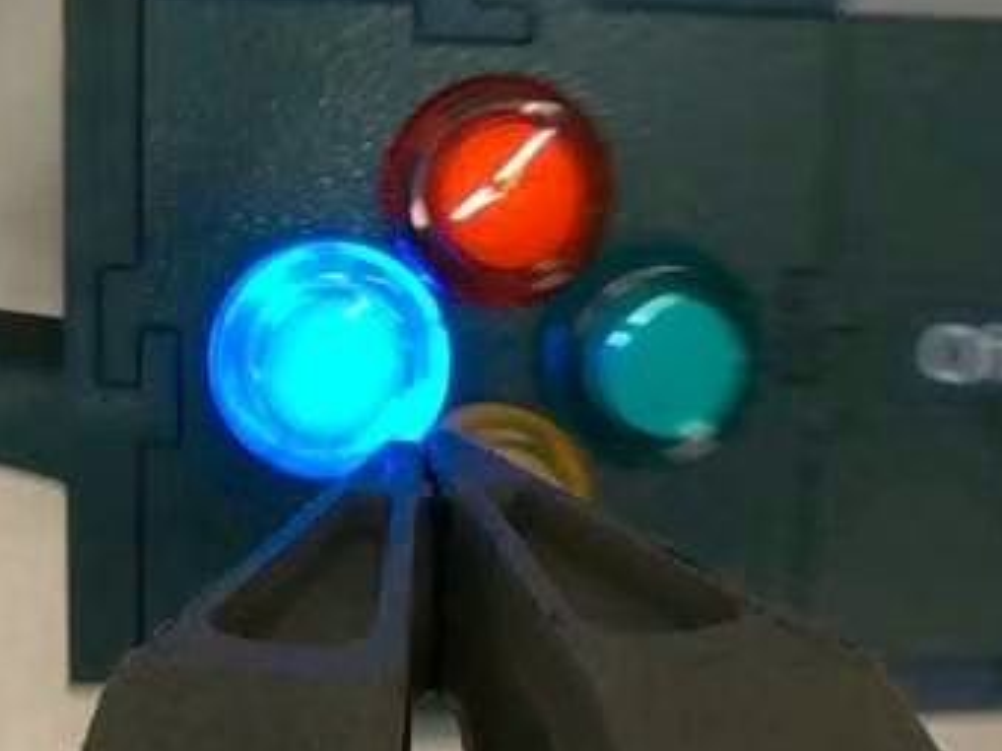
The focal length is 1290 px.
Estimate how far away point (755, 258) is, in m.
0.186
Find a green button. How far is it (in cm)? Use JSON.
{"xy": [669, 356], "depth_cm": 17.8}
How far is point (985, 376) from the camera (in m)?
0.193
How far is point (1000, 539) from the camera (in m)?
0.198
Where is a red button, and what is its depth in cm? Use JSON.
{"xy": [495, 164], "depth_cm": 17.1}
